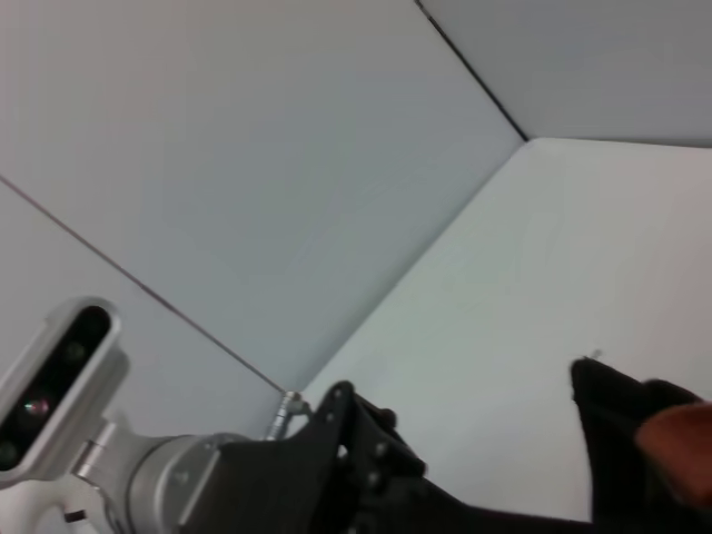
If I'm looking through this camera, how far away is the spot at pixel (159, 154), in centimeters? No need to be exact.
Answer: The spot at pixel (159, 154) sits about 66 centimeters away.
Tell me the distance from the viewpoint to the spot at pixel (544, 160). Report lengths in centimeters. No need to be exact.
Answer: It's roughly 72 centimeters from the lens.
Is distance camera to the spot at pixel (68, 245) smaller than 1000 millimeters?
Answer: yep
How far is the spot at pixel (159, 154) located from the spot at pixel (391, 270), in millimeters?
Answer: It comes to 283 millimeters.
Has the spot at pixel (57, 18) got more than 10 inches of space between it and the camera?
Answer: yep
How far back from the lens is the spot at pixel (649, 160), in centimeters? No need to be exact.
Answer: 60 centimeters or so.
